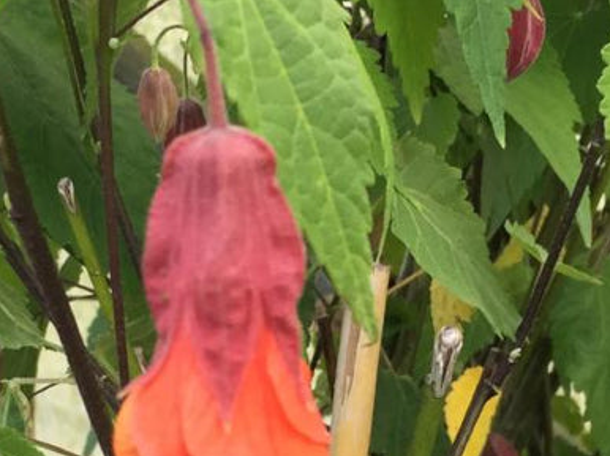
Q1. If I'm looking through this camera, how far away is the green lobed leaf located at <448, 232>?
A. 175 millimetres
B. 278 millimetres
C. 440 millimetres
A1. C

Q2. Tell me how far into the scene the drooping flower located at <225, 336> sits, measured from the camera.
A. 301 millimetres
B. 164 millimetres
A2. A

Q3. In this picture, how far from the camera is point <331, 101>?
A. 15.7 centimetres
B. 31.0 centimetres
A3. B

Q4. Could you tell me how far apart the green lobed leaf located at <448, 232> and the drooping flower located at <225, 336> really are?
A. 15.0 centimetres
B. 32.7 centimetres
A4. A

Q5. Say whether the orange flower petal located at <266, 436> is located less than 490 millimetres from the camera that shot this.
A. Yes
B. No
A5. A

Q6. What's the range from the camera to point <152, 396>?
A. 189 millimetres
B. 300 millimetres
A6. B

